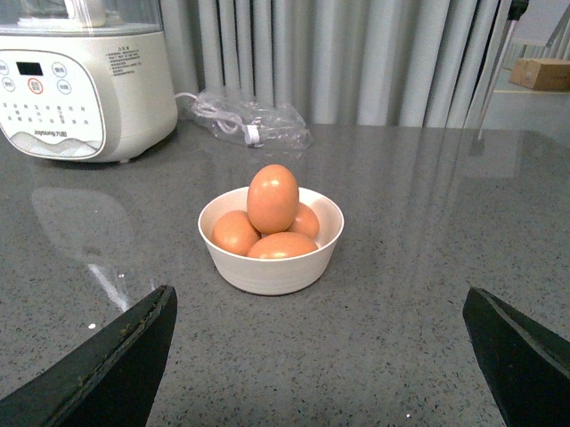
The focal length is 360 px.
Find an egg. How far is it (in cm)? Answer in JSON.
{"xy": [273, 189], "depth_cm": 27.5}
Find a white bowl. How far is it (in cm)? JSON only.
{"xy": [283, 276], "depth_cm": 25.8}
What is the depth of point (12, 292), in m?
0.282
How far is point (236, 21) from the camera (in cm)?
62.0
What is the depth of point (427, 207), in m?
0.408
